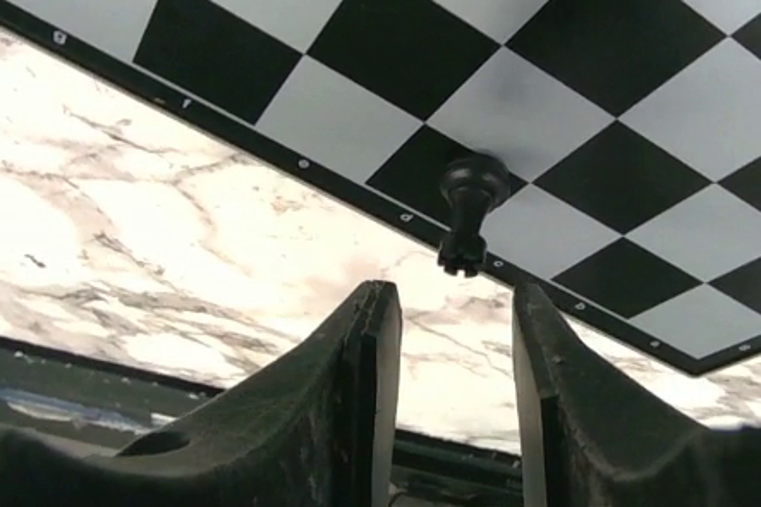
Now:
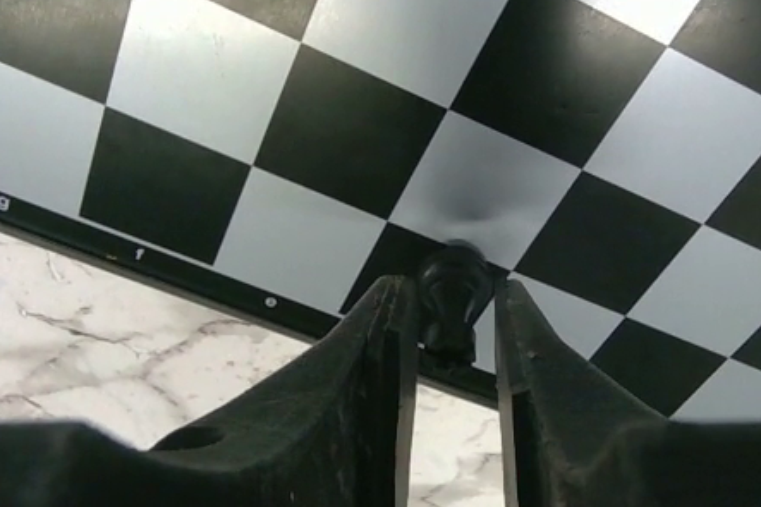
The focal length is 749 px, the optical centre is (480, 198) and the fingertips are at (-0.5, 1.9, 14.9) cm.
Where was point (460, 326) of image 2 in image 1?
[474, 239]
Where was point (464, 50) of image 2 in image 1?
out of view
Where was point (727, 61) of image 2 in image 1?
out of view
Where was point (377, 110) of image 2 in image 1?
[433, 32]
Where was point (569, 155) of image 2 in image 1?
[607, 105]
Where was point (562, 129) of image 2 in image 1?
[606, 83]
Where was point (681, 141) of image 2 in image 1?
[716, 115]
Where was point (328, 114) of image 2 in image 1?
[386, 26]
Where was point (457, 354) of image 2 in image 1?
[470, 262]
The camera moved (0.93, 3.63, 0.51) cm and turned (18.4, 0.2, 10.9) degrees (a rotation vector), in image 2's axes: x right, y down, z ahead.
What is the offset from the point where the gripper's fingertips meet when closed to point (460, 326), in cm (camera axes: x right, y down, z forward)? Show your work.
Same point in image 1: (474, 239)
Lens distortion: small
Without the rotation = (474, 239) rotated by (-18.4, -0.2, -10.9) degrees = (503, 493)
Shift in y = 493 - 326 = 167 px
Pixels from centre = 493 - 198 = 295 px
Depth = (focal length * move down - pixels from centre * move ahead) / shift = (749 * 3.63 - 295 * 0.51) / 167 = (2718.87 - 150.45) / 167 = 2568.42 / 167 = 15.4 cm
Right of the camera = (x - centre x) * depth / focal length = (460 - 480) * 15.4 / 749 = -0.4 cm
Down from the camera = (y - centre y) * depth / focal length = (326 - 198) * 15.4 / 749 = 2.6 cm
From the fingertips = (right, down, depth) - fingertips = (-0.4, 2.6, 15.4) - (-0.5, 1.9, 14.9) = (0.1, 0.7, 0.5) cm
Would the fingertips close on that exact spot? yes
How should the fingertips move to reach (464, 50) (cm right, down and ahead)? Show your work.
Same point in image 1: out of view, so can't triangulate
Estimated depth: about 14.5 cm
Right of the camera = (x - centre x) * depth / focal length = (464 - 480) * 14.5 / 749 = -0.3 cm
Down from the camera = (y - centre y) * depth / focal length = (50 - 198) * 14.5 / 749 = -2.9 cm
From the fingertips = (right, down, depth) - fingertips = (-0.3, -2.9, 14.5) - (-0.5, 1.9, 14.9) = (0.2, -4.8, -0.4) cm
Would the fingertips close on that exact spot? no
